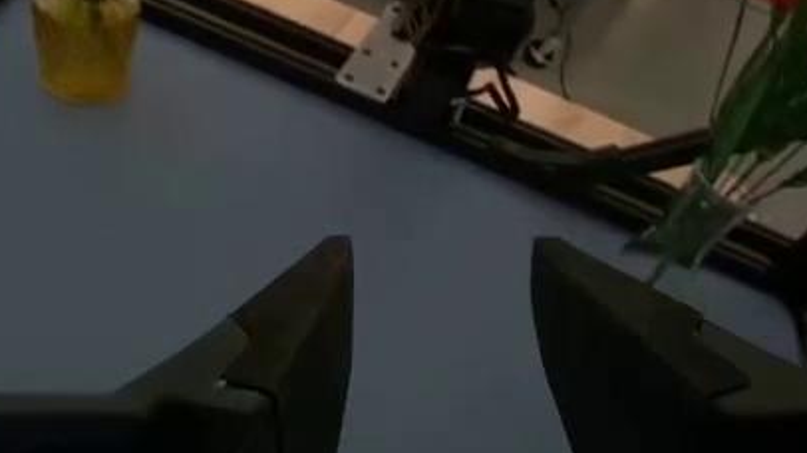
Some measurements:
- Project the fingertip-to-yellow vase vector onto the approach axis: how long is it?
- 36 cm.
- pointing at the yellow vase: required horizontal and vertical move
- 22 cm left, then 1 cm up.
